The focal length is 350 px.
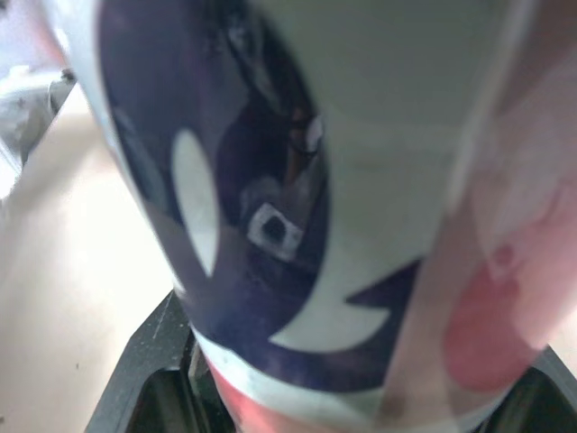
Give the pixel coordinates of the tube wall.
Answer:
(297, 180)

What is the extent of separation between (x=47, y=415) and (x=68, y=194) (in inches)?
5.37

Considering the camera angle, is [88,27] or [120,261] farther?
[120,261]

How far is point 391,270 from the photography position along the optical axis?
0.043 m

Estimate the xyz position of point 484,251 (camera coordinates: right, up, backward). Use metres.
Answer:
(0.024, -0.004, -0.043)

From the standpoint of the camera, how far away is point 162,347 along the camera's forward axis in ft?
0.206

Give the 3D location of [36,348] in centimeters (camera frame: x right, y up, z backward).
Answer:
(-10.8, -5.6, -14.9)

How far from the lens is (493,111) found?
0.119ft

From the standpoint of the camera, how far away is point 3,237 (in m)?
0.196

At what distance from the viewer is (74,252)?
0.612 feet

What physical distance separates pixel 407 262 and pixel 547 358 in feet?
0.138

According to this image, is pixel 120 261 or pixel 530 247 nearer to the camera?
pixel 530 247

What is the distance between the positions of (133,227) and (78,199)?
0.050 metres

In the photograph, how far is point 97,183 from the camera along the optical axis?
8.96 inches

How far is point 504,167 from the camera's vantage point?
0.039 meters

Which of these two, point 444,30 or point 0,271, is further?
point 0,271

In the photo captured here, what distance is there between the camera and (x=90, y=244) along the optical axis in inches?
7.49

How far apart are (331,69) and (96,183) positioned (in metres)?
0.232
